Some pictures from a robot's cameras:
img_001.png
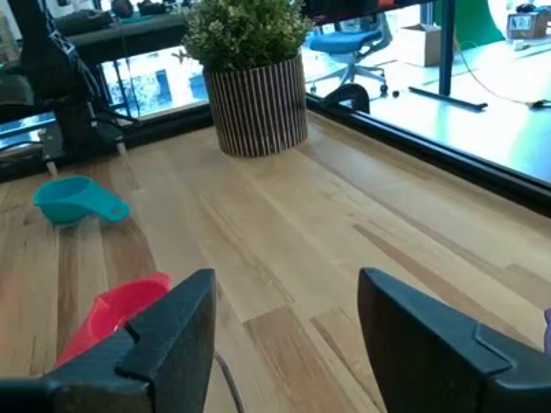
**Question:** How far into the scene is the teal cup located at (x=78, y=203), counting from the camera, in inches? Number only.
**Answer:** 18.6

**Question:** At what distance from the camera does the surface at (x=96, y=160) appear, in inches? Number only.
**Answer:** 26.6

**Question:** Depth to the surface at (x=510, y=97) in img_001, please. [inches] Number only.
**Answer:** 130.8

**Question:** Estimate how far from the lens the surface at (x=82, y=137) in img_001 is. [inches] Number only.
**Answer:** 26.4

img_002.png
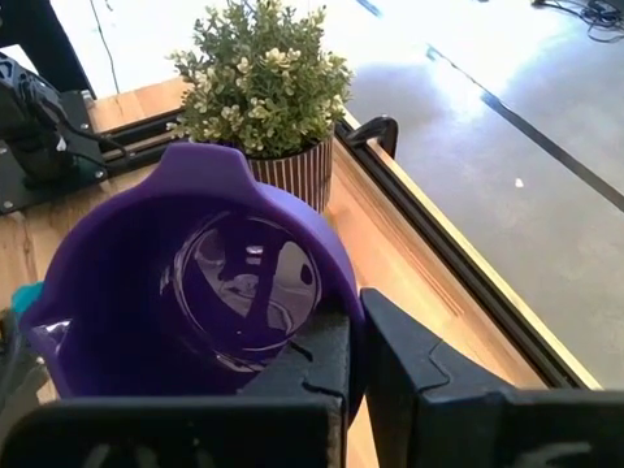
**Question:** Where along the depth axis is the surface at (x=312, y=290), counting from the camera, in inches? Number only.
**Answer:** 5.0

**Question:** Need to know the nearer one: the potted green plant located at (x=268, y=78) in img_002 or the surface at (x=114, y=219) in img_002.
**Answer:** surface at (x=114, y=219) in img_002

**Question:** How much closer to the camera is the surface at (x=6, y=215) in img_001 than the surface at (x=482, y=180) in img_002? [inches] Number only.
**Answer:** 49.8

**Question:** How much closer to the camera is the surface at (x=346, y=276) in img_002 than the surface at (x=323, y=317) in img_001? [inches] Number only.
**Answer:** 8.9

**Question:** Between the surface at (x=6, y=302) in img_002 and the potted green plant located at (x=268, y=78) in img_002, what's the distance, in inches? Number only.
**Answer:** 14.5

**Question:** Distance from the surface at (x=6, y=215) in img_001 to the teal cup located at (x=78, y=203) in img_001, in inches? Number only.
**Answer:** 5.7

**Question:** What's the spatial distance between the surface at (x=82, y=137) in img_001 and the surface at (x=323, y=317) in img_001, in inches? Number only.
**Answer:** 20.6

